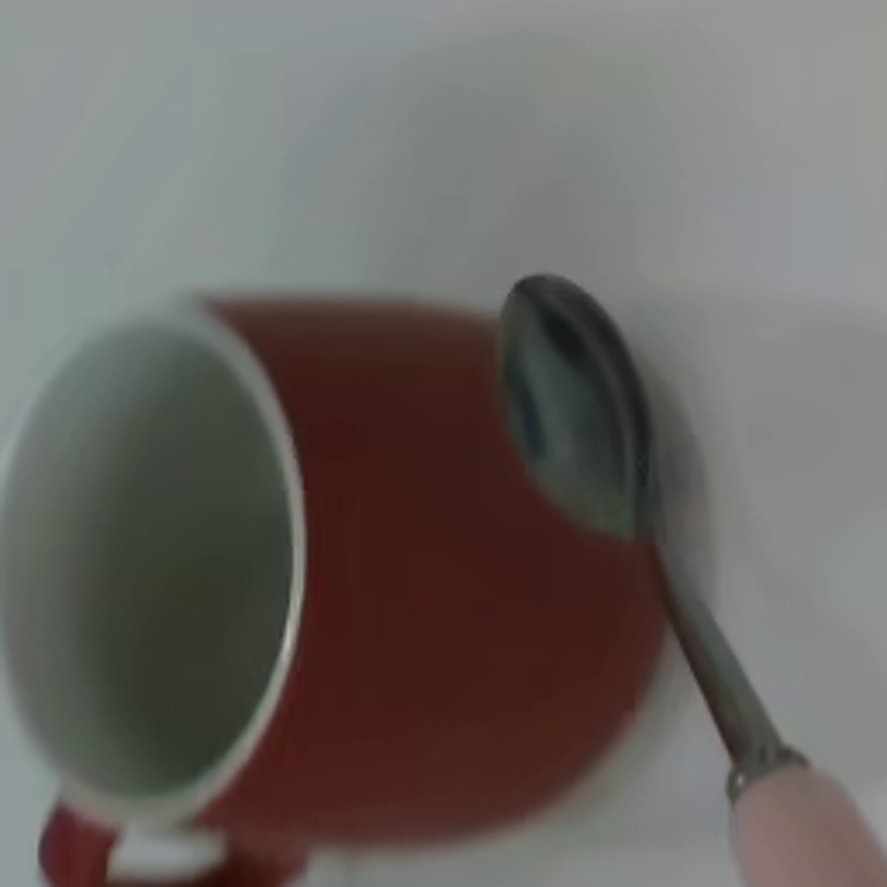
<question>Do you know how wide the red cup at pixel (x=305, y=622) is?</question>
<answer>3.9 inches wide.</answer>
